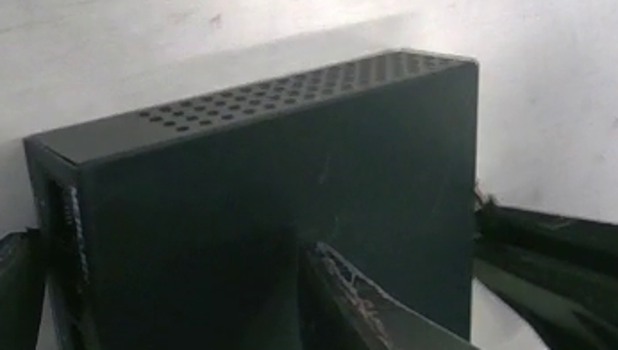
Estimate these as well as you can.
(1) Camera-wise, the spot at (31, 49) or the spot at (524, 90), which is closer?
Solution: the spot at (31, 49)
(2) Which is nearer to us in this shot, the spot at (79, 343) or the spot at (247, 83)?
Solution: the spot at (79, 343)
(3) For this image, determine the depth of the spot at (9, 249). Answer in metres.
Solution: ~0.127 meters
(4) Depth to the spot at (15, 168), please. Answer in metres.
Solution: ~0.141 meters
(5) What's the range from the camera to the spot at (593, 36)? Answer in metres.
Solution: ~0.254 meters
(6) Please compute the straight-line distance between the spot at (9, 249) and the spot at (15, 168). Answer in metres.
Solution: ~0.020 meters
